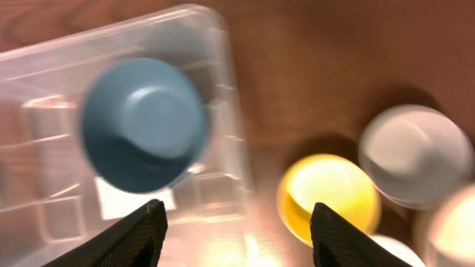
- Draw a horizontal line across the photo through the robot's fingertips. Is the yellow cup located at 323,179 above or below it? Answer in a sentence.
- The yellow cup located at 323,179 appears above the robot's fingertips in the photo.
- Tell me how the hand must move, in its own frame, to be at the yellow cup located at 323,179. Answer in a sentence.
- Go 127 millimeters to the right, 135 millimeters down and 218 millimeters forward.
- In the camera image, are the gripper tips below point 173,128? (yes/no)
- Yes.
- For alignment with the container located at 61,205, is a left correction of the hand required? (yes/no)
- Yes
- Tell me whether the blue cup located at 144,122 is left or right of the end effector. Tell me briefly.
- Confirmed: left.
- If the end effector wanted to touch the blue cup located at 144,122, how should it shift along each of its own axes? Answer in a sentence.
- Go 137 millimeters to the left, 63 millimeters down and 259 millimeters forward.
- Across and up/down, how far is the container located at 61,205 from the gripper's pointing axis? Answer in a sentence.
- Move the gripper 294 millimeters to the left and 207 millimeters down.
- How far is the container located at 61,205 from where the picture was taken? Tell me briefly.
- Approximately 403 millimeters.
